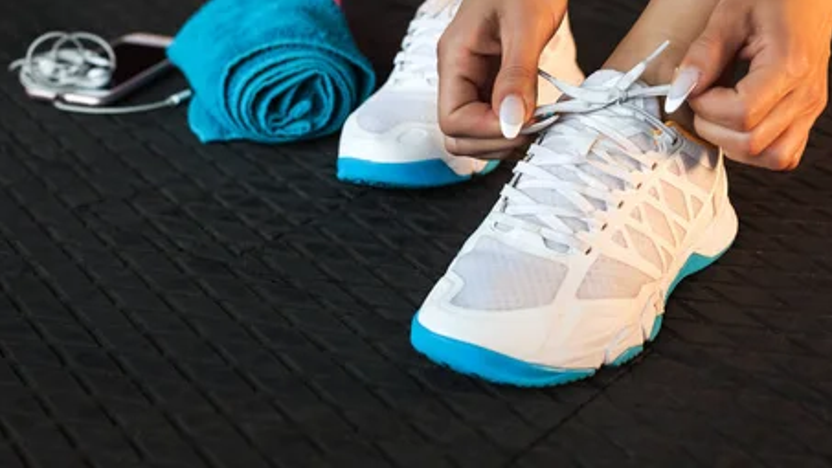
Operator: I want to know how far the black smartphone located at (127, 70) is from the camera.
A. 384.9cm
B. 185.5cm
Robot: B
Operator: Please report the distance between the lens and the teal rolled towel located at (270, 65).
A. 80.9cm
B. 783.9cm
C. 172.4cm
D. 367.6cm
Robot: C
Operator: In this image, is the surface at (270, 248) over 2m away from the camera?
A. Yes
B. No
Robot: B
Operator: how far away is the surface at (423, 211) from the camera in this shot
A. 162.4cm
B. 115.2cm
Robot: A
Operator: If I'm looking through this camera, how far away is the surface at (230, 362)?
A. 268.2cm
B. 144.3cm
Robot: B
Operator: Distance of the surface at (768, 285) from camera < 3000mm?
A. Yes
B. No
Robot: A
